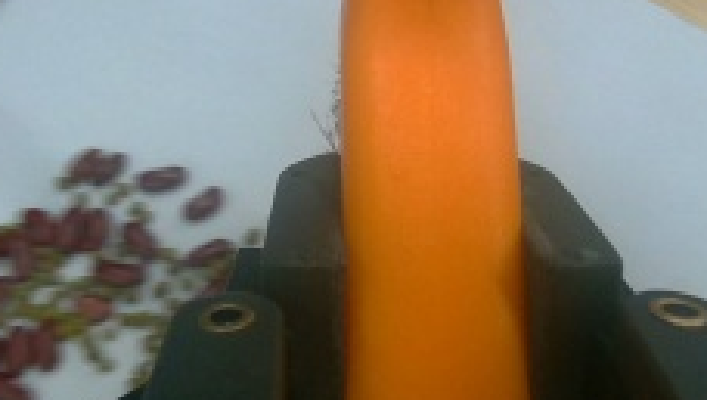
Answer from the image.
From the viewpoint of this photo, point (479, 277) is 7.6 centimetres away.
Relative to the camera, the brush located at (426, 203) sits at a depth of 7.6 centimetres.
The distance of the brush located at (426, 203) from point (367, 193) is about 0.7 centimetres.
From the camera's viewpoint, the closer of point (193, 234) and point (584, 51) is point (193, 234).
